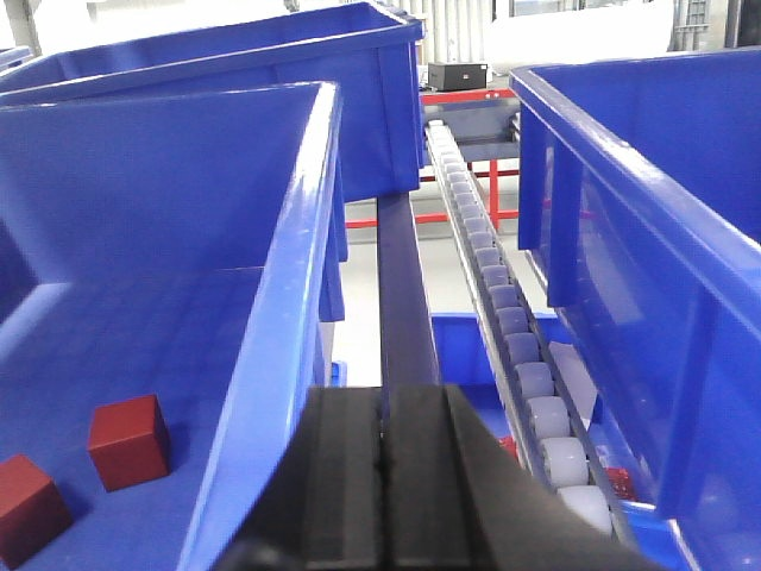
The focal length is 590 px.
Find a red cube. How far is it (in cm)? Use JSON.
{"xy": [129, 441], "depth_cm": 32.1}
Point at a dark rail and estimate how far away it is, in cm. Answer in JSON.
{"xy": [406, 274], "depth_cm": 51.3}
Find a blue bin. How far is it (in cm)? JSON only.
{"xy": [280, 309], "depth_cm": 18.6}
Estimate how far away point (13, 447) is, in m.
0.38
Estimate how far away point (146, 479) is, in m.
0.34
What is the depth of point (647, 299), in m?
0.31
